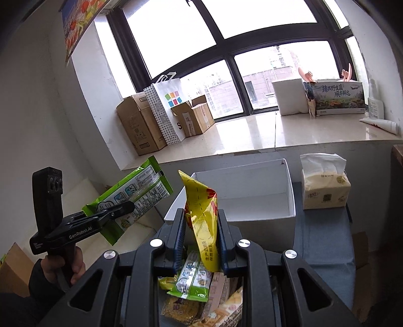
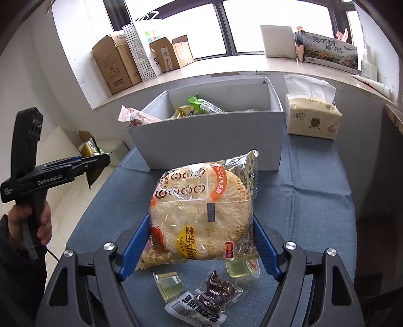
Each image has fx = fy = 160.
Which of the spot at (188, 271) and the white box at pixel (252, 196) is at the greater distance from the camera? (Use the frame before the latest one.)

the white box at pixel (252, 196)

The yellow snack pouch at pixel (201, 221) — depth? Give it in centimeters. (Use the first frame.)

roughly 10.4 cm

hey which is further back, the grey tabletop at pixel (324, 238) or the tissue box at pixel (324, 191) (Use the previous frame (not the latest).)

the tissue box

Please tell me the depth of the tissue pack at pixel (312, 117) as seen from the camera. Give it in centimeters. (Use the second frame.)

roughly 25.7 cm

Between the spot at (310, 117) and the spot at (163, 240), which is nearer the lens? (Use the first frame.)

the spot at (163, 240)

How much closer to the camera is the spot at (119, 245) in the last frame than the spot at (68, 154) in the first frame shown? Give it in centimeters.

92.7 cm

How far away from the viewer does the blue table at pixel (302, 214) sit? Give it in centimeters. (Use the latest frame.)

roughly 19.3 cm

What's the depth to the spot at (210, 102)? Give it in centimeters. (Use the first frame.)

roughly 101.5 cm

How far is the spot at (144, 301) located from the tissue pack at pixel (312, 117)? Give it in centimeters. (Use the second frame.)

roughly 46.6 cm

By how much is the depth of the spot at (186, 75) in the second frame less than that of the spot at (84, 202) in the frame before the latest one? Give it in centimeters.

58.2 cm

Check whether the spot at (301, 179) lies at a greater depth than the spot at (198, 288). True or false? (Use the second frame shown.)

true

